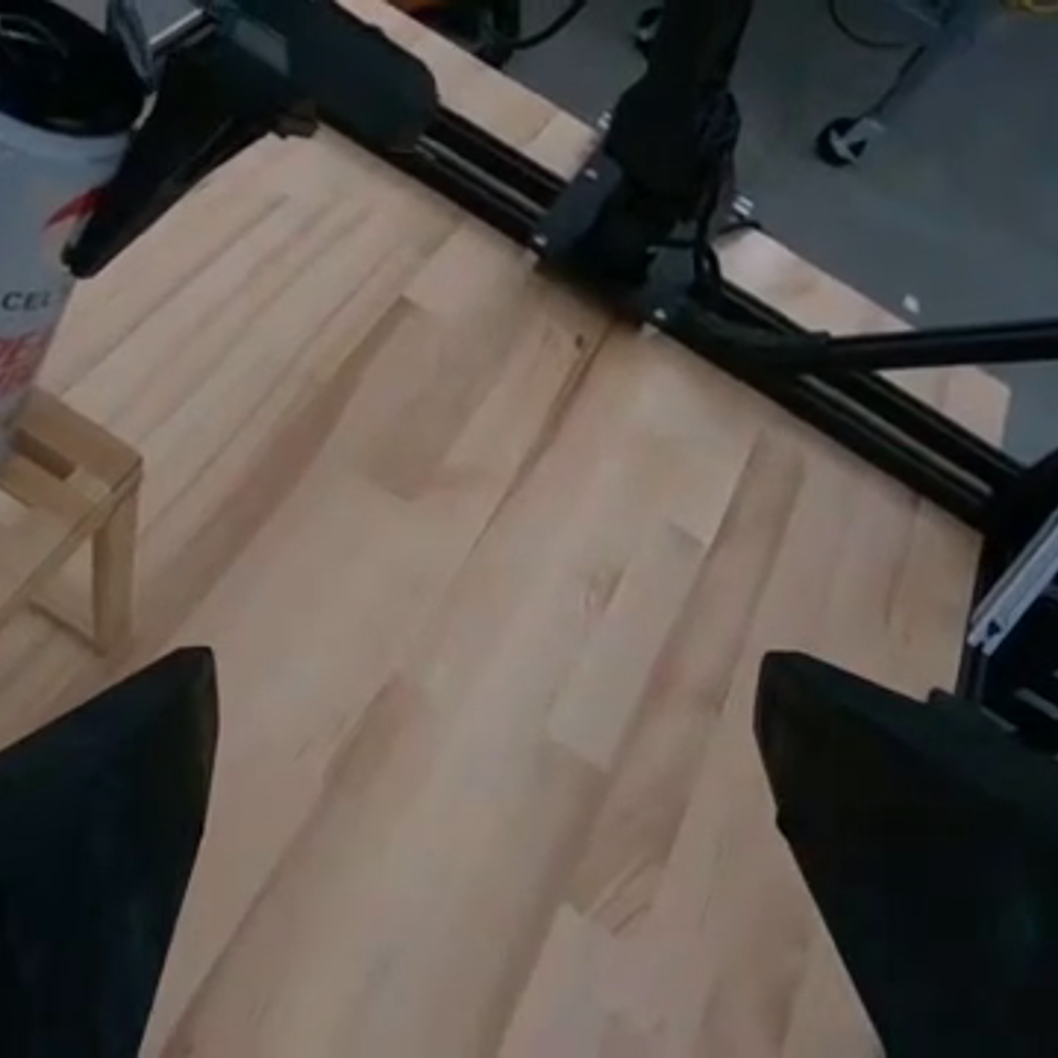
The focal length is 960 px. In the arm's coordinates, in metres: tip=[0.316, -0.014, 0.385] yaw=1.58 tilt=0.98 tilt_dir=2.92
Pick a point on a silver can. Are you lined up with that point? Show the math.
Silver can: pixel (16, 107)
Where the gripper would land if it went straight down: (162, 1053)
Error right in the image ~ -0.092 m
Error up in the image ~ 0.171 m
Image right, in the arm's axes = (cos(yaw), sin(yaw)) = (cos(1.58), sin(1.58)) = (-0.009, 1.000)
Image up, in the arm's axes = (-sin(yaw), cos(yaw)) = (-1.000, -0.009)
Move = error right * image right + error up * image up = -0.092 * (-0.009, 1.000) + 0.171 * (-1.000, -0.009) = (-0.170, -0.094) m
Target = tip + move = (0.316, -0.014) + (-0.170, -0.094) = (0.146, -0.108) m
Length of the move = sqrt((-0.170)**2 + (-0.094)**2) = 0.194 m
Lined up (within 0.02 m)? 0.194 >= 0.02, so no
